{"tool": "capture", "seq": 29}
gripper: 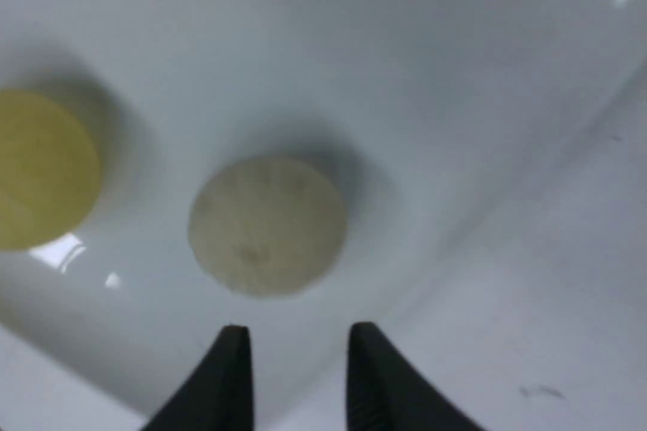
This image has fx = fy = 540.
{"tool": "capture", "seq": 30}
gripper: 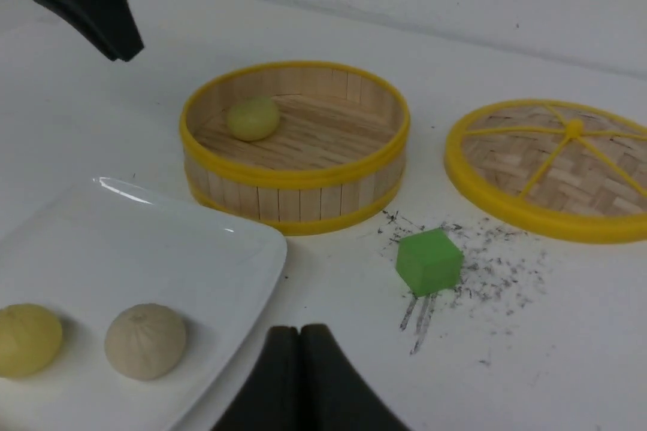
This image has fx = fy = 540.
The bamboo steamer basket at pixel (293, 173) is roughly 19.8 cm across.
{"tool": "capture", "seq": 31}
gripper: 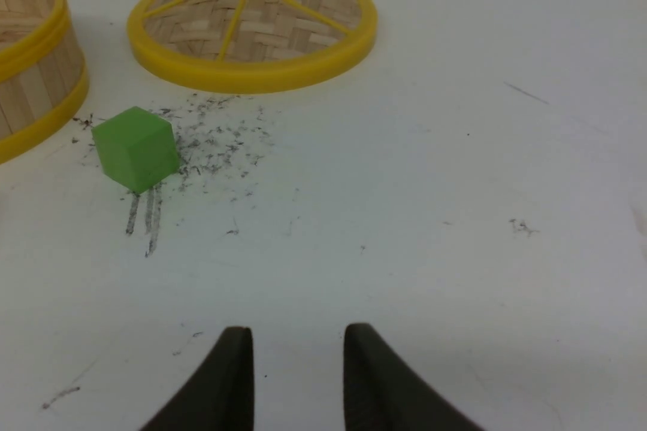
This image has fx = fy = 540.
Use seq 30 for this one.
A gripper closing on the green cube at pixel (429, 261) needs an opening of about 5.1 cm.
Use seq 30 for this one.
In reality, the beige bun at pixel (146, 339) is 5.5 cm wide.
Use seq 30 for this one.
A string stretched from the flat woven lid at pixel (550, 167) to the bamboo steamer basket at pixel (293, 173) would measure 23.8 cm.
